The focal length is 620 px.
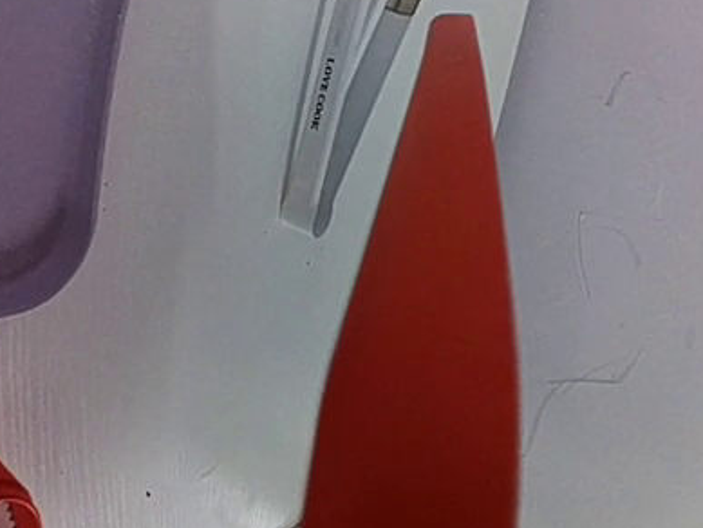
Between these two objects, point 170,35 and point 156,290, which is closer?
point 170,35

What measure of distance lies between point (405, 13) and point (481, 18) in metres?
0.190

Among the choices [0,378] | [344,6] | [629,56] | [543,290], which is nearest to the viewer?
[0,378]

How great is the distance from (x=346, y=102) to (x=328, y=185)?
4.8 centimetres

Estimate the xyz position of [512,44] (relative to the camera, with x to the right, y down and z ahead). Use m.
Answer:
(0.163, -0.222, 0.582)

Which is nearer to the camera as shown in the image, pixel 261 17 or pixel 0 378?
pixel 0 378

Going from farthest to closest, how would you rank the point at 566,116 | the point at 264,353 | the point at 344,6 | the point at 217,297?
the point at 566,116 > the point at 264,353 > the point at 217,297 > the point at 344,6

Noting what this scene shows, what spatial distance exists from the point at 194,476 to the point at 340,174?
211 millimetres

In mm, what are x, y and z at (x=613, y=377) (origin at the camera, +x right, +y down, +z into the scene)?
(294, 132, 646)

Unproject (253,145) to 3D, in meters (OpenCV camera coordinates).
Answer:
(-0.050, -0.060, 0.310)

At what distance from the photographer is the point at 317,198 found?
341mm

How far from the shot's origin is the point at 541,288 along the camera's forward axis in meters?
0.675

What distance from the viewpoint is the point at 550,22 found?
0.610 metres

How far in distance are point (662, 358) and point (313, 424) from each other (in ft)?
1.276

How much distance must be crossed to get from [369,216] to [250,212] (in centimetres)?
13.8

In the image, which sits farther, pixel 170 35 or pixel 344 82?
pixel 344 82

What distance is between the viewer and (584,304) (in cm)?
65.2

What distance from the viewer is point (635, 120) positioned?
0.587m

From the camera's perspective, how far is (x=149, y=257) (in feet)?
0.902

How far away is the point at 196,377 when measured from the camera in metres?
0.338

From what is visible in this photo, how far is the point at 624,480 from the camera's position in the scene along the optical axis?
0.657 meters

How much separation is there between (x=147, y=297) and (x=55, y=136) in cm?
10.0

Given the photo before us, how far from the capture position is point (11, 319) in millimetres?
218
